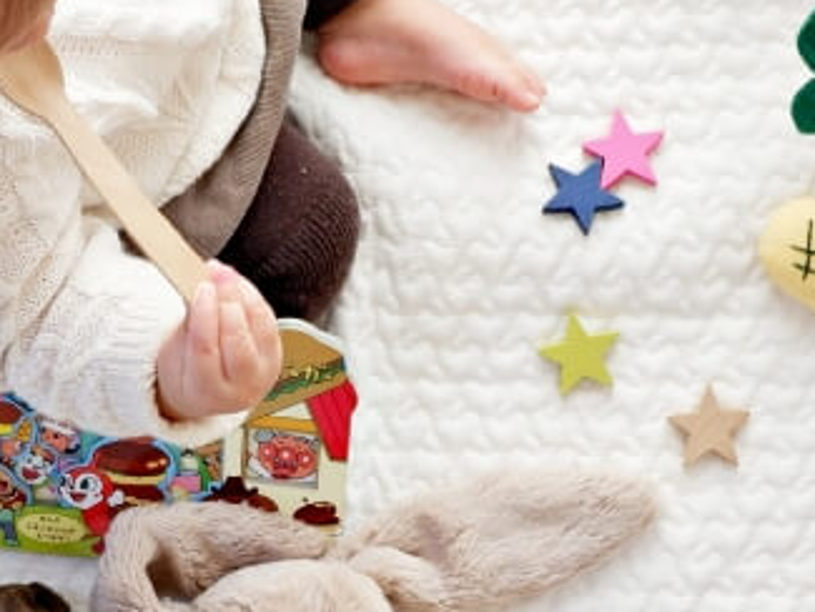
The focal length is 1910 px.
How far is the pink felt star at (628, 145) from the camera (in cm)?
102.8
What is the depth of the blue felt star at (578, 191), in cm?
102.4
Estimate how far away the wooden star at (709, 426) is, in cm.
101.1
